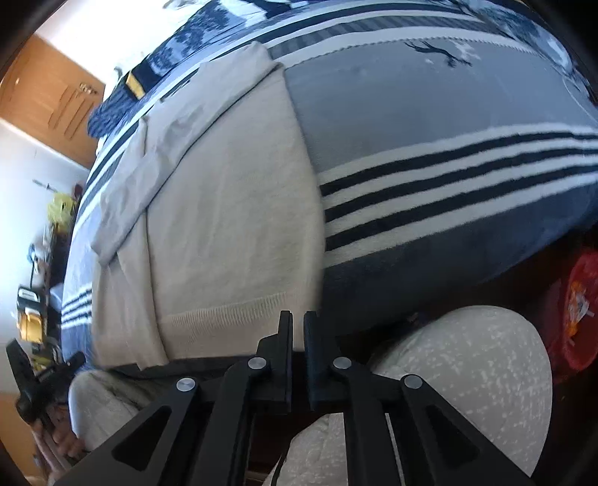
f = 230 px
1. How do the spot at <146, 126> and the spot at <467, 283> compare, which is closer to the camera? Tell me briefly.
The spot at <467, 283>, I think.
2. Can you tell how far the sweater at <232, 224> is from the camera? In cm, please. Tell me briefly.
21.3 centimeters, roughly.
3. Find the distance between the spot at <169, 258> and the camera. In cm, please. Tell me briefly.
Roughly 23.8 centimeters.
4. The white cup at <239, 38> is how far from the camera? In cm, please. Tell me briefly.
The camera can't see the white cup from here.
